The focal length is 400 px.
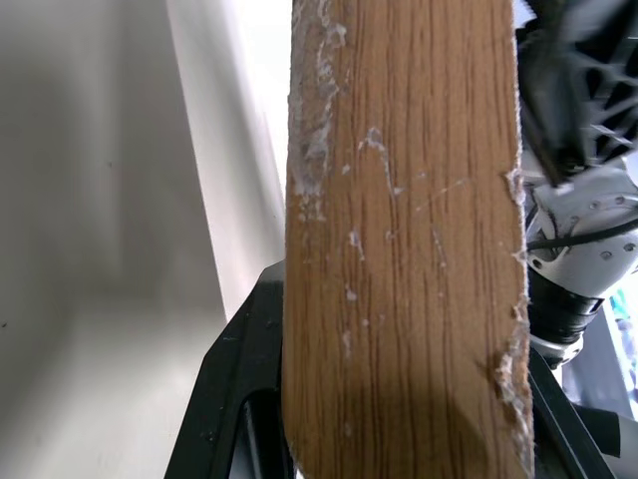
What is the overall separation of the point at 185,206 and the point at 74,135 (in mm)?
49

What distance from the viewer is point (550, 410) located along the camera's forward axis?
65 millimetres

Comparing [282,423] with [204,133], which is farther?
[204,133]

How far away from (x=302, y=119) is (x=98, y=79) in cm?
9.5

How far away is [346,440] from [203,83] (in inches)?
7.26

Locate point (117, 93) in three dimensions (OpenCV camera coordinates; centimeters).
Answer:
(-6.6, -4.8, 12.8)

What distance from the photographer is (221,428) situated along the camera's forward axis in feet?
0.197

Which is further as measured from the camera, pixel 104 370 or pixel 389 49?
pixel 104 370

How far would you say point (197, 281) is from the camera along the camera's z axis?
0.146m

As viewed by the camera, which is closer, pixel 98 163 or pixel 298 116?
pixel 298 116

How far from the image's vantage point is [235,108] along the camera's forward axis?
23.1 centimetres

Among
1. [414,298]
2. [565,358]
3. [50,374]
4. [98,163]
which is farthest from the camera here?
[565,358]

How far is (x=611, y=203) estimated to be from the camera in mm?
230

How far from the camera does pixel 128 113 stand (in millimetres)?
130

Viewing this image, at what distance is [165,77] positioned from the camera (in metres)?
0.159

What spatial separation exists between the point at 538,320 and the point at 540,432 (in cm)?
25.3

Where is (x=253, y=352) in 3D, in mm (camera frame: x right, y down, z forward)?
(-11, 19, 68)

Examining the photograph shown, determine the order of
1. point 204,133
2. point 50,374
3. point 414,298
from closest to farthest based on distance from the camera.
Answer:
point 414,298 → point 50,374 → point 204,133

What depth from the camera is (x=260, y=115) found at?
280mm

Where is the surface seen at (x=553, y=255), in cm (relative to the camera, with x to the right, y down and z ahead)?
(15.6, 1.0, 25.9)

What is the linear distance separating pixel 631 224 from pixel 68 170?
27.8 cm

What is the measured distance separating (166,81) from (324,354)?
146mm

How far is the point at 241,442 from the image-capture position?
0.199ft
